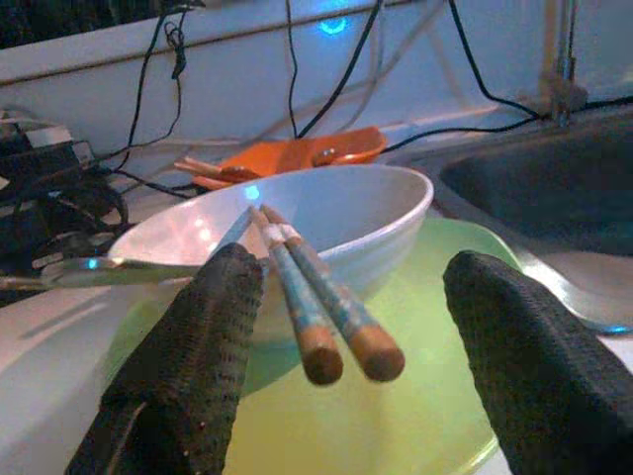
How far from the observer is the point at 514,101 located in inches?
22.41

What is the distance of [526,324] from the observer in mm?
68

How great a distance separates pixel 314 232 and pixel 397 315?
0.08 metres

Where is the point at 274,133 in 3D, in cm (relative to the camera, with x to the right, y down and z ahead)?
(-6.3, -14.9, 56.3)

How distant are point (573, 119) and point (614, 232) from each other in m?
0.17

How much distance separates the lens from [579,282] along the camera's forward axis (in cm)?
21.1

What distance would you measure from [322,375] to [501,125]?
60.3 cm

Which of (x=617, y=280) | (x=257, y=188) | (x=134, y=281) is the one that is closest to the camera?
(x=134, y=281)

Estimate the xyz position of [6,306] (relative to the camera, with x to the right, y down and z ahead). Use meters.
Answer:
(-0.260, 0.056, 0.330)

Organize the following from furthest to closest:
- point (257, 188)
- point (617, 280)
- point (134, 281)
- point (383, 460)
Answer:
point (257, 188), point (617, 280), point (134, 281), point (383, 460)

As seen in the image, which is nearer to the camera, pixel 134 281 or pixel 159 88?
pixel 134 281

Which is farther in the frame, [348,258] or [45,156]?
[45,156]

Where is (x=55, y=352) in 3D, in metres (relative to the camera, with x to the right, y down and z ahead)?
(-0.163, 0.071, 0.245)

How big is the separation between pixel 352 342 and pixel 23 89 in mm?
668

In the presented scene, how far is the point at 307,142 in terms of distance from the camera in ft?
1.53

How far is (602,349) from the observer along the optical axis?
6.2 cm

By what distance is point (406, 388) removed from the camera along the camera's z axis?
0.15 m

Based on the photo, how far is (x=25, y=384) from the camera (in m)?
0.22

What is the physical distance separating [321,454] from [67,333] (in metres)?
0.21

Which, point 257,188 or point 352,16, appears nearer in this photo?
point 257,188

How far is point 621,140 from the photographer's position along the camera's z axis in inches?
20.20

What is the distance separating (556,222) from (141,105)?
0.59 meters

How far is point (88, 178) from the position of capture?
52.4 cm
